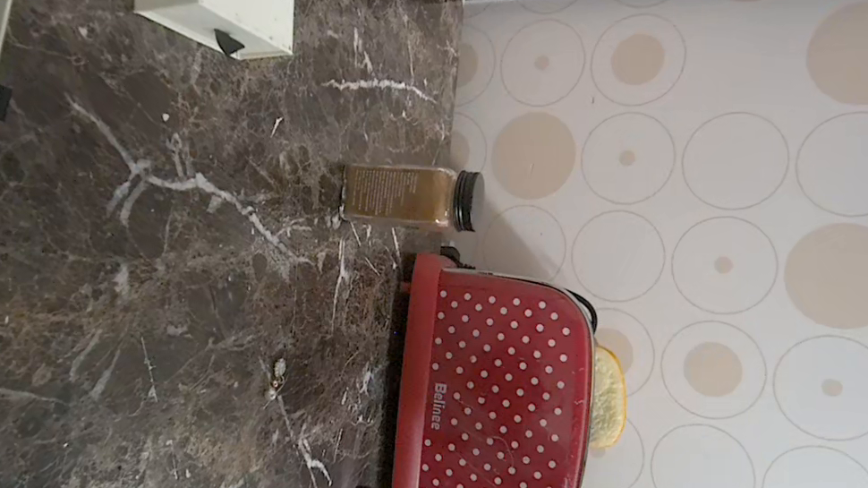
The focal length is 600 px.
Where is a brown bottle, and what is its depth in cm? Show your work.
Position in the image: (428, 198)
Edges: (344, 189), (479, 202)
Span in the image = √((479 − 344)² + (202 − 189)²) = 136 px
Physical span ≈ 10.7 cm
Distance = focal length × physical span ÷ span in the image = 600 × 10.7 ÷ 136 = 47.2 cm
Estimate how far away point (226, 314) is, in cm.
35.4
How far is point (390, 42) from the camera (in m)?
0.543
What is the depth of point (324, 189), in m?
0.451
